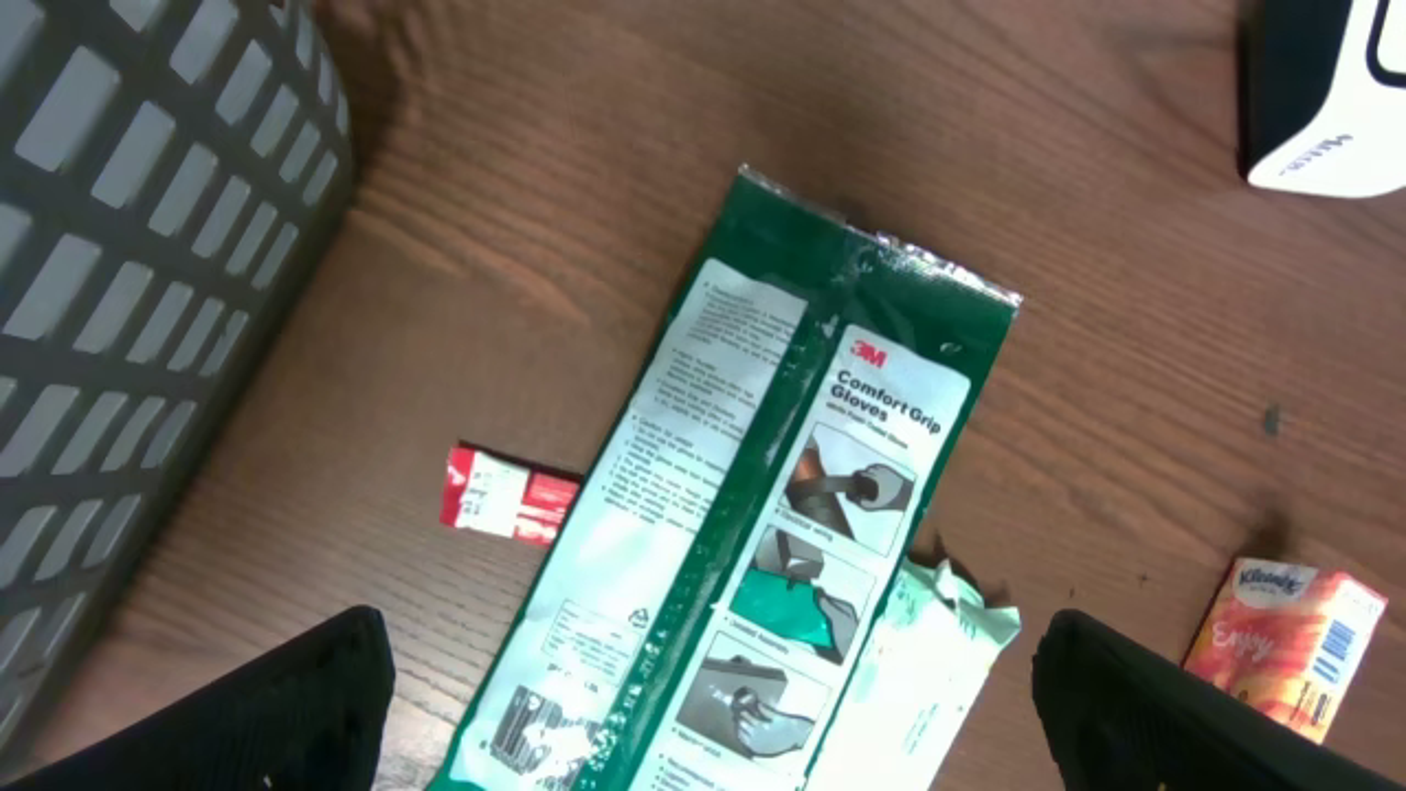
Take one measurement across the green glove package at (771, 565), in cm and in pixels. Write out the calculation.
True size: about 13.6 cm
Opposite edges: (591, 475), (885, 623)
Size in pixels = sqrt((885 - 591)^2 + (623 - 475)^2) = 329 px
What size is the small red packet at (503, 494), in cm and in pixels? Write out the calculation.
True size: about 5.2 cm
Opposite edges: (448, 483), (568, 508)
Size in pixels = sqrt((568 - 448)^2 + (508 - 483)^2) = 123 px
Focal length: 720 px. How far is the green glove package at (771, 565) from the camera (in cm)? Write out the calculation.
Depth = focal length * true size / size in pixels = 720 * 13.6 / 329 = 29.8 cm
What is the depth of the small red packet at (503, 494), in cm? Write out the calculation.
Depth = focal length * true size / size in pixels = 720 * 5.2 / 123 = 30.4 cm
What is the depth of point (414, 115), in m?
0.324
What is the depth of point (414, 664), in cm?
29.6
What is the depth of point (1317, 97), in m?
0.326
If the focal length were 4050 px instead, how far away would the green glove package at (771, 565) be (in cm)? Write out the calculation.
Depth = focal length * true size / size in pixels = 4050 * 13.6 / 329 = 167.4 cm
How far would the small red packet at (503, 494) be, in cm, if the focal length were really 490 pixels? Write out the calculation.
Depth = focal length * true size / size in pixels = 490 * 5.2 / 123 = 20.7 cm
